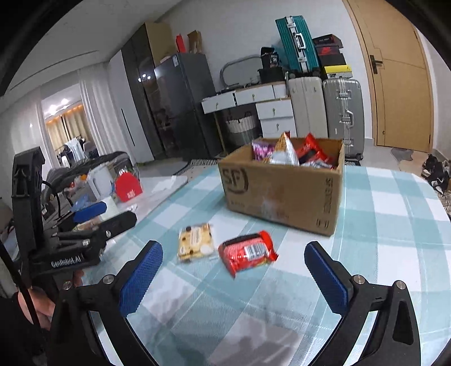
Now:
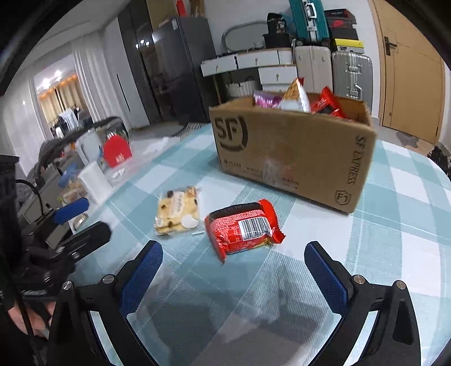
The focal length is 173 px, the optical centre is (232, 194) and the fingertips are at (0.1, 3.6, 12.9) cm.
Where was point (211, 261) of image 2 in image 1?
[224, 277]
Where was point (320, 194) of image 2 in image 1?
[305, 223]
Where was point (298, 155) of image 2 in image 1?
[287, 195]
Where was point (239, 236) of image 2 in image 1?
[245, 257]
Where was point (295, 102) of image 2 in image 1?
[283, 153]
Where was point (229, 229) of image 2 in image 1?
[237, 252]
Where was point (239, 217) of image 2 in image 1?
[244, 244]
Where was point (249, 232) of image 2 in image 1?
[252, 254]
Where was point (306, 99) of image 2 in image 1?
[292, 149]
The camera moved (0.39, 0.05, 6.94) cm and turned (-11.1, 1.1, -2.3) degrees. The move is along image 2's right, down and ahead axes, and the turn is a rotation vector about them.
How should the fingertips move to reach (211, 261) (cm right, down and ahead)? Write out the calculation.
Match in image 1: (224, 277)
Lens distortion: too large to triangulate
Estimated depth ≈ 17.5 cm
Right of the camera ≈ -2.3 cm
Down from the camera ≈ 7.3 cm
From the fingertips = (right, down, depth) - fingertips = (-2.3, 7.3, 17.5) - (0.1, 3.6, 12.9) = (-2.4, 3.7, 4.6) cm
Between the fingers? no
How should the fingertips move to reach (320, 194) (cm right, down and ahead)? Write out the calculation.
Match in image 1: (305, 223)
Lens distortion: too large to triangulate
Estimated depth ≈ 18.4 cm
Right of the camera ≈ 10.3 cm
Down from the camera ≈ 0.1 cm
From the fingertips = (right, down, depth) - fingertips = (10.3, 0.1, 18.4) - (0.1, 3.6, 12.9) = (10.2, -3.5, 5.5) cm
Between the fingers? no
